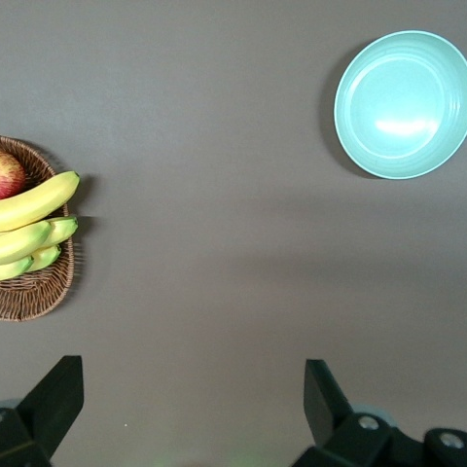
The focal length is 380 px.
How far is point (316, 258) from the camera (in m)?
0.593
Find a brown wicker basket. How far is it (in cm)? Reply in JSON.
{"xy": [25, 297], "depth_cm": 58.8}
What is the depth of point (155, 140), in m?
0.554
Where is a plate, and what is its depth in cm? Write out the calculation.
Position in the image: (406, 92)
Edges: (404, 31), (404, 178)
Apparent size = 178 − 31 = 147 px
Real size ≈ 19.8 cm
Distance = focal length × real size ÷ apparent size = 380 × 19.8 ÷ 147 = 51.2 cm
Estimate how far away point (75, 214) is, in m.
0.576
